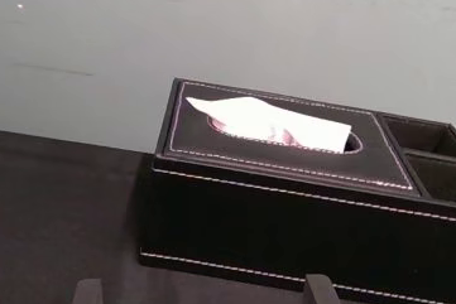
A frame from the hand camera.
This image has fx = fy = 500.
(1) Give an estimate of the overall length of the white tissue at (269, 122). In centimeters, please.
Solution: Looks like 11.1 centimeters.
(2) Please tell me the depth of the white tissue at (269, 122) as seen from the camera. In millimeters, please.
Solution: It's roughly 359 millimeters from the lens.
